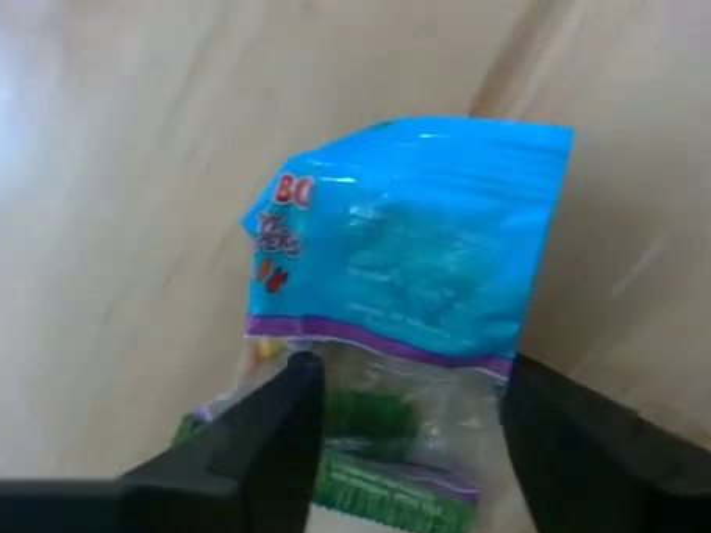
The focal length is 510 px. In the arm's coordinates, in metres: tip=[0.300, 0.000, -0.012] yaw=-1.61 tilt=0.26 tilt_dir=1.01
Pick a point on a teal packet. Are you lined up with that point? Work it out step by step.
Teal packet: pixel (403, 297)
Where the gripper would land: (413, 374)
Gap right in the image ~ 0.001 m
Gap up in the image ~ 0.021 m
Image right, in the arm's axes = (cos(yaw), sin(yaw)) = (cos(-1.61), sin(-1.61)) = (-0.039, -0.999)
Image up, in the arm's axes = (-sin(yaw), cos(yaw)) = (0.999, -0.039)
Move = gap right * image right + gap up * image up = 0.001 * (-0.039, -0.999) + 0.021 * (0.999, -0.039) = (0.021, -0.002) m
New position = tip + move = (0.300, 0.000) + (0.021, -0.002) = (0.321, -0.002) m
Length of the move = sqrt(0.021**2 + (-0.002)**2) = 0.021 m
Lined up (within 0.02 m)? 0.021 >= 0.02, so no
